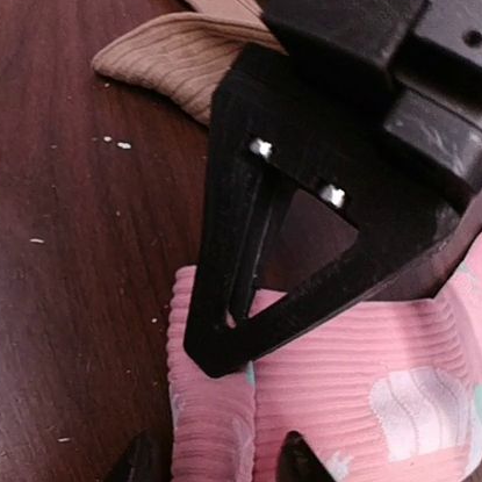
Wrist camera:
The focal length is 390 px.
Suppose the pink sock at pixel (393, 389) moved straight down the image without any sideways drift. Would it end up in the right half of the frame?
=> yes
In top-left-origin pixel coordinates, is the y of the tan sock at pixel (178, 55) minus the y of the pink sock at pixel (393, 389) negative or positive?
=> negative
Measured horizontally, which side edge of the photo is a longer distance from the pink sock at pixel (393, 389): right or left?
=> left
